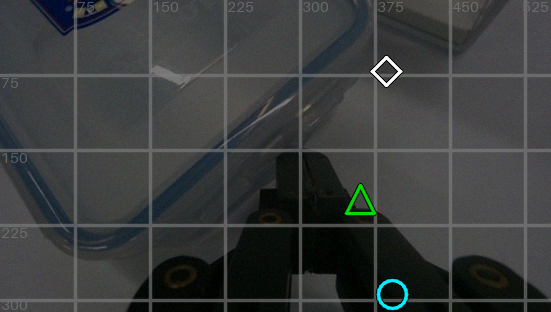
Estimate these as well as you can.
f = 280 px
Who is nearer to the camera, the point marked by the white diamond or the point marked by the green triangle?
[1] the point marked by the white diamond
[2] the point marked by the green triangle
2
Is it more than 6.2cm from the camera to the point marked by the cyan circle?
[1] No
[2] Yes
1
